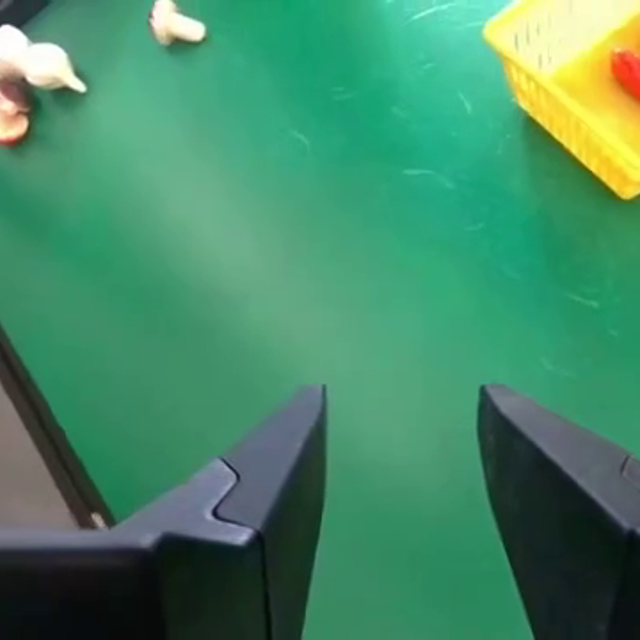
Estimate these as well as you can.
### How far to go forward till I'm level with the yellow basket located at 598,132 in metres? Digits only.
0.177

### does the tool need to go right to center on the yellow basket located at 598,132
yes

